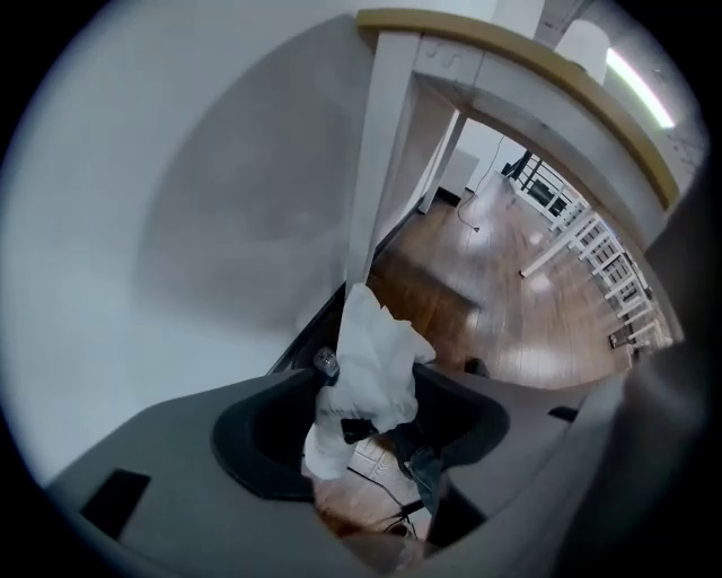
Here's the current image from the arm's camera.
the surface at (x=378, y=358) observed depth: 87mm
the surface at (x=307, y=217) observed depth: 255mm
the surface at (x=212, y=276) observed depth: 157mm
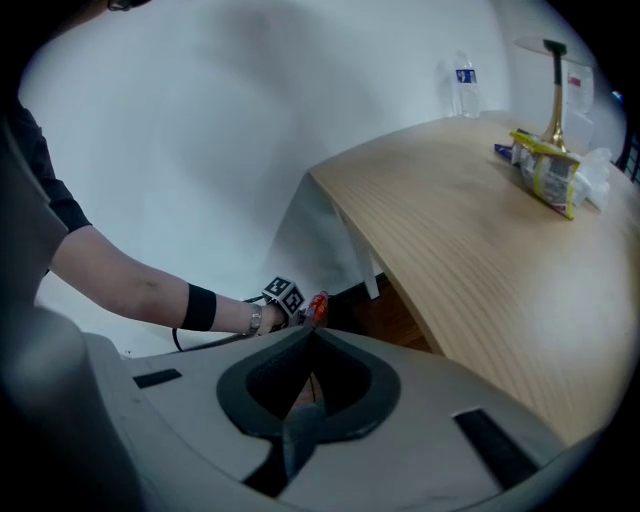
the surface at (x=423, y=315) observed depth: 92mm
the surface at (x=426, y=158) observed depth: 198mm
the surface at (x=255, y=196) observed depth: 379mm
